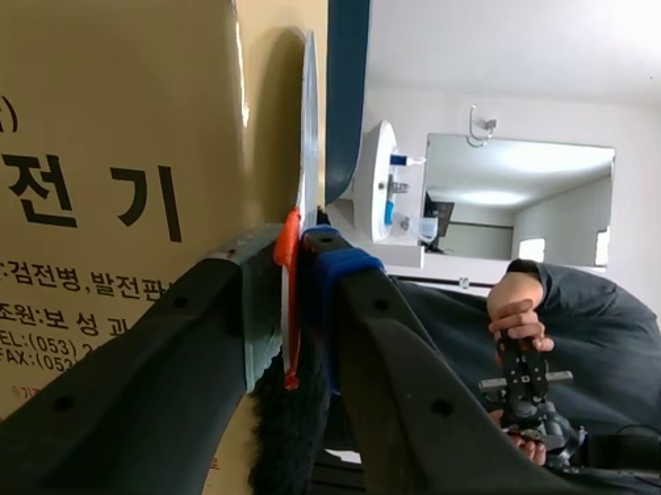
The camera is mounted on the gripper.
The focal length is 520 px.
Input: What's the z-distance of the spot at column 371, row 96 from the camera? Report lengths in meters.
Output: 2.72m
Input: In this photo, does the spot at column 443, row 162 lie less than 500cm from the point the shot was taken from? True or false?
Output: true
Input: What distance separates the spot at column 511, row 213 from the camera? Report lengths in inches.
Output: 122in
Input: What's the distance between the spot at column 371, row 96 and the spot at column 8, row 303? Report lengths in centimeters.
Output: 272cm
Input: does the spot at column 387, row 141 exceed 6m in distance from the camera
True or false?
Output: false
